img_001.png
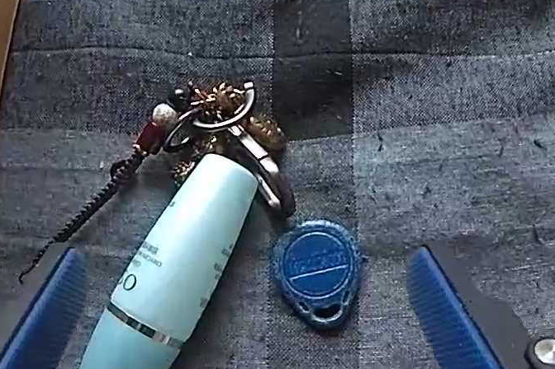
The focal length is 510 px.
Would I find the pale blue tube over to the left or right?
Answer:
Left.
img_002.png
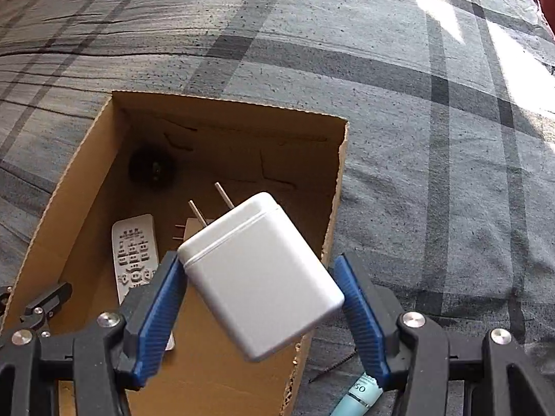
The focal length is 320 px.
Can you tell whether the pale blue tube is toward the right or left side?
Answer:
Right.
